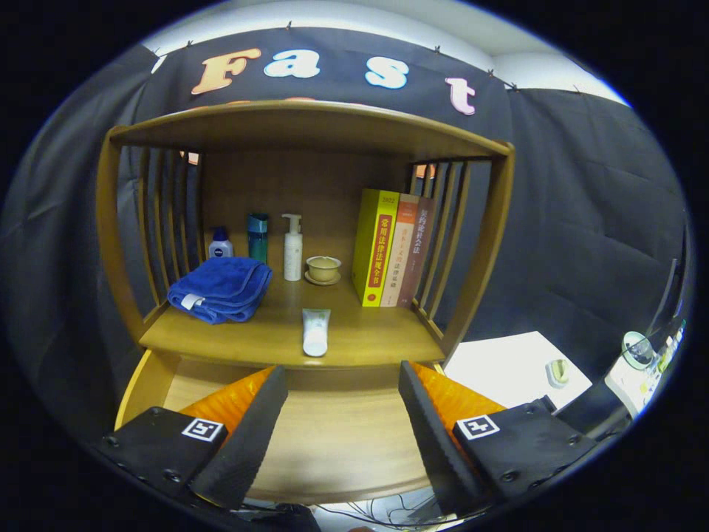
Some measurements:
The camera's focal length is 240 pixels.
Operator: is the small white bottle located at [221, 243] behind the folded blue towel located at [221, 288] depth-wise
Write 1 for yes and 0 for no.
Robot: 1
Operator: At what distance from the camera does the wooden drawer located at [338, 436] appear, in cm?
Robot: approximately 33.9 centimeters
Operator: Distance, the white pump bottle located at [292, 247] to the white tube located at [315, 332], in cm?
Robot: approximately 26.6 centimeters
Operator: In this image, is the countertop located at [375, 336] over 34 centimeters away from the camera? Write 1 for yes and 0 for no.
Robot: 1
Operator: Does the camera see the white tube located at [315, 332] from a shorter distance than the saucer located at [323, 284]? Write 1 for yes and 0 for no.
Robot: 1
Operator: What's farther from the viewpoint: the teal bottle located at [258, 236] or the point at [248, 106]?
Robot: the teal bottle located at [258, 236]
